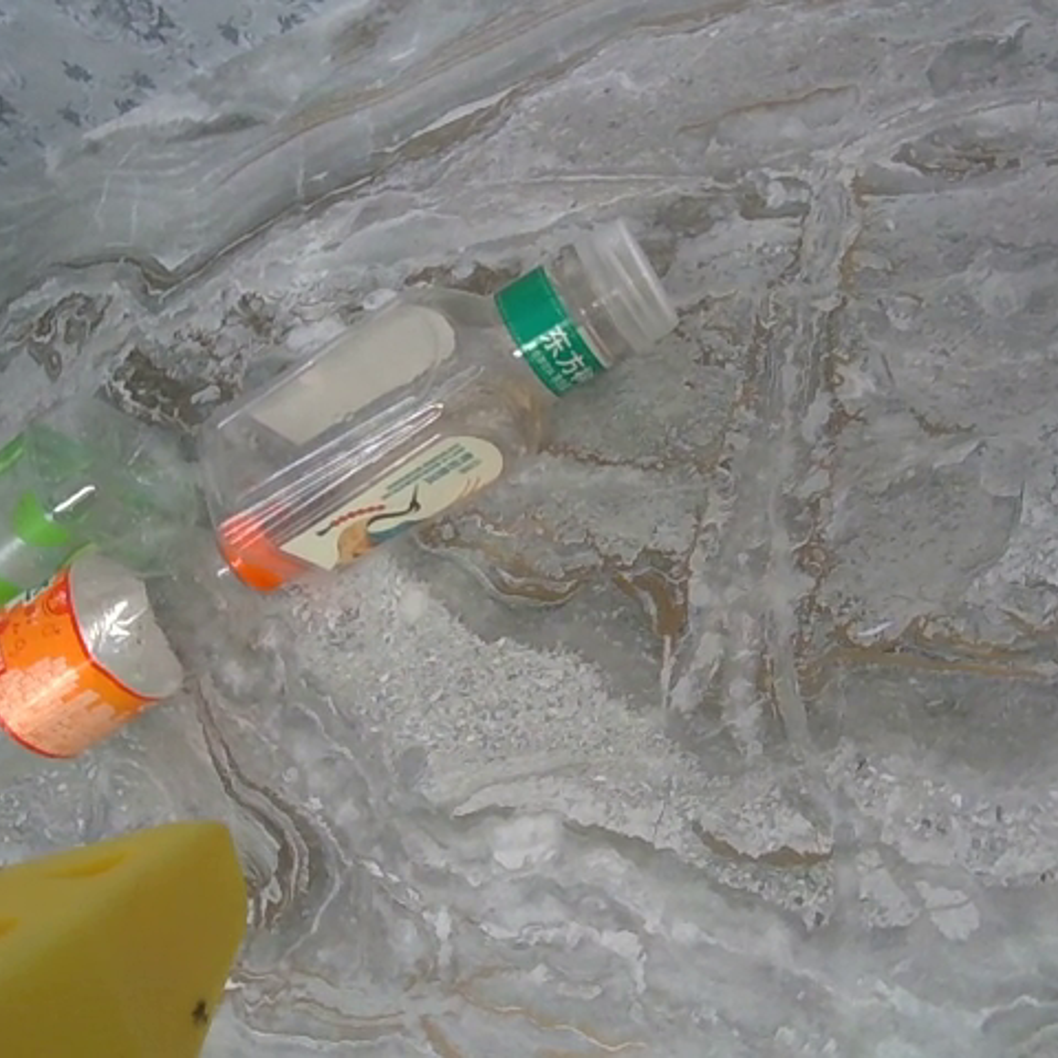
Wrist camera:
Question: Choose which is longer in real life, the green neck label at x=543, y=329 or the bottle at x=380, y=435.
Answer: The bottle.

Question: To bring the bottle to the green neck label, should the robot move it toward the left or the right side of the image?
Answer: Right.

